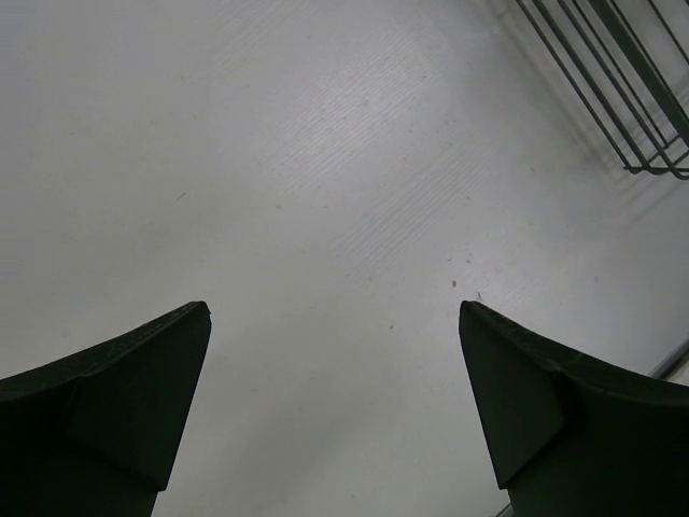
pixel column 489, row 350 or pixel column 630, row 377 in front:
Pixel column 630, row 377.
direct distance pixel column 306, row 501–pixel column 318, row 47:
405 millimetres.
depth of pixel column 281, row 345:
373 millimetres.
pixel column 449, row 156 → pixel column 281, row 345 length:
226 millimetres.
